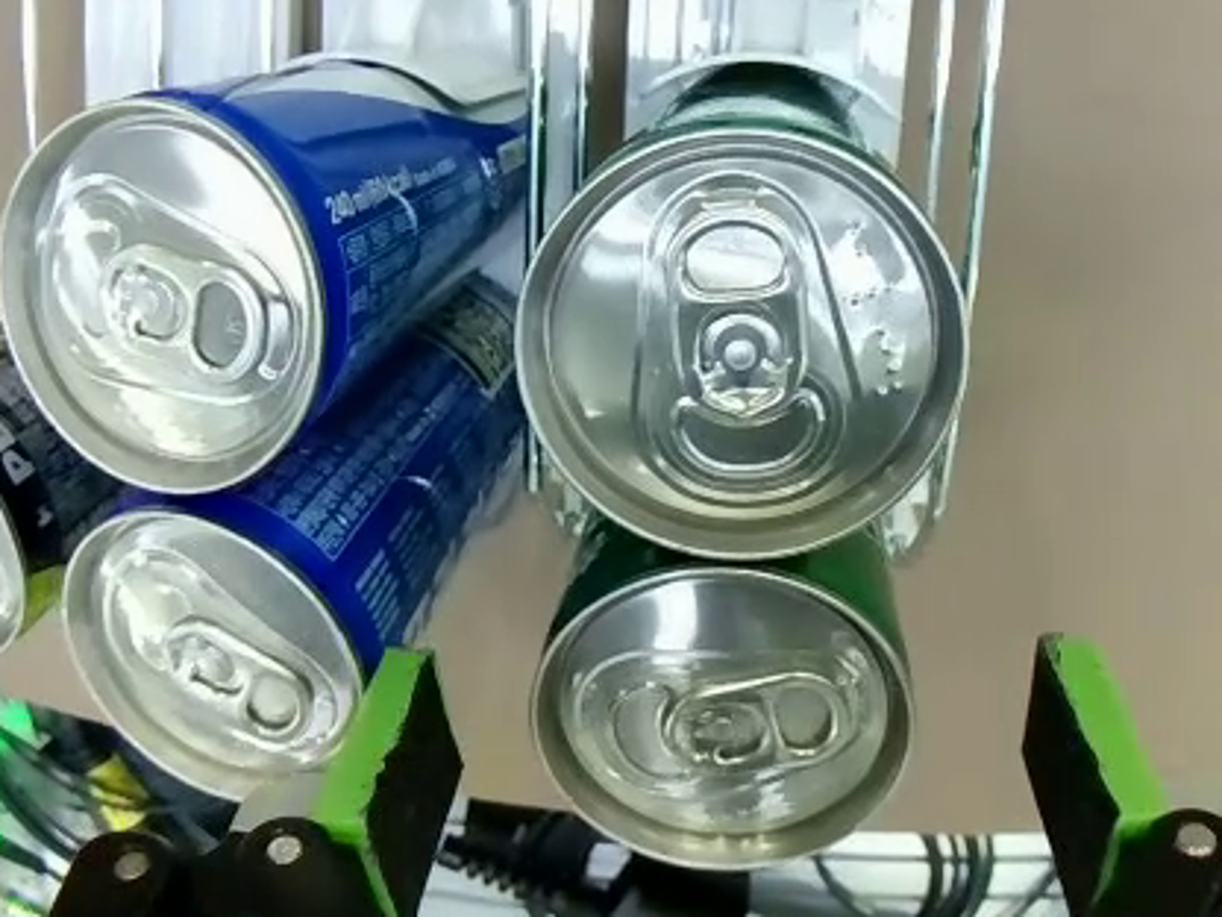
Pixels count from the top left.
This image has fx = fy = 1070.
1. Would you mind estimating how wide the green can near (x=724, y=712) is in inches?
roughly 2.0 in
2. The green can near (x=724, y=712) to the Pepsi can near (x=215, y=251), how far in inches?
Roughly 3.4 in.
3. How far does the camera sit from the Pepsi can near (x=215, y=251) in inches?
The Pepsi can near (x=215, y=251) sits about 4.6 in away.
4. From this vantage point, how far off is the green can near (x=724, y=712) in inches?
It's 5.2 in away.
